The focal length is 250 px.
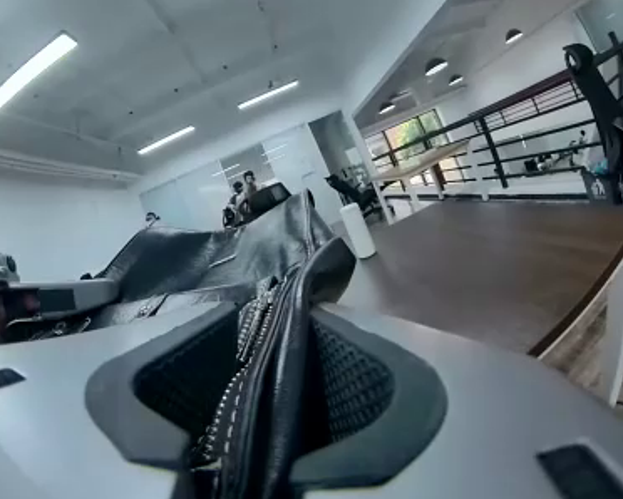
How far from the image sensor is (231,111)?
16.512 feet

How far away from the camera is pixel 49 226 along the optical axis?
9.617 ft

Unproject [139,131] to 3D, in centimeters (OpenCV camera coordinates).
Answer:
(-389.0, -249.7, 444.7)

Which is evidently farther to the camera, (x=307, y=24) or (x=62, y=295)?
(x=307, y=24)

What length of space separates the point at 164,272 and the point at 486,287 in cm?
54.3

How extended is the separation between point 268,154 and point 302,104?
4.754ft

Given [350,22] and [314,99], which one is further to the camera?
[314,99]

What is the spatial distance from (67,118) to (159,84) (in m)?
1.910

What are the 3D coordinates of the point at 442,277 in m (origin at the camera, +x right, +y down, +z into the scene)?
(0.301, 0.073, 0.578)

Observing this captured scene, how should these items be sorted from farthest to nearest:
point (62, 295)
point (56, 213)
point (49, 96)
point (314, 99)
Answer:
point (314, 99) > point (56, 213) > point (49, 96) > point (62, 295)

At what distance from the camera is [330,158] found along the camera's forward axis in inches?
226.37

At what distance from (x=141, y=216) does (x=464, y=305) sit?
668.0 centimetres

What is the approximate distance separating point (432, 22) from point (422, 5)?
0.761 feet

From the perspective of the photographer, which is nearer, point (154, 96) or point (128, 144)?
point (154, 96)

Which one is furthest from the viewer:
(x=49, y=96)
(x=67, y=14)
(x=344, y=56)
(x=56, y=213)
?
(x=344, y=56)

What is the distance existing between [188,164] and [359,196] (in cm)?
399.5

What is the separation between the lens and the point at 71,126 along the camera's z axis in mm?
3140

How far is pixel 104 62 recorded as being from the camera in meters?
2.188

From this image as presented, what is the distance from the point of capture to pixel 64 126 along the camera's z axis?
3019 millimetres

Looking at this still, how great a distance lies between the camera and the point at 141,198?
5295mm

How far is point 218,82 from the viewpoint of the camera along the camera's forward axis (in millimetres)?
4152

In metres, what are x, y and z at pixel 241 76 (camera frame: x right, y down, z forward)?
(-1.394, -3.543, 4.242)

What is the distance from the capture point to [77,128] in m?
3.302
